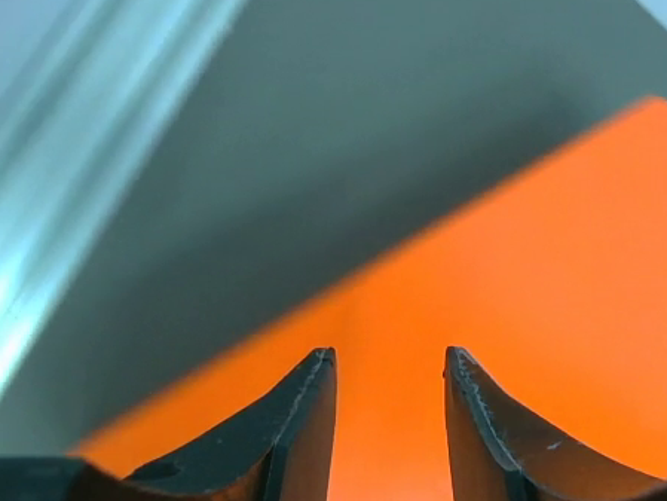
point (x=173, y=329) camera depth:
10 inches.
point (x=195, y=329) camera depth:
11 inches.
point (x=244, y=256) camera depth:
11 inches.
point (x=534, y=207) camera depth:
10 inches.
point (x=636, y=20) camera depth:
14 inches.
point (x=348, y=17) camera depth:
12 inches.
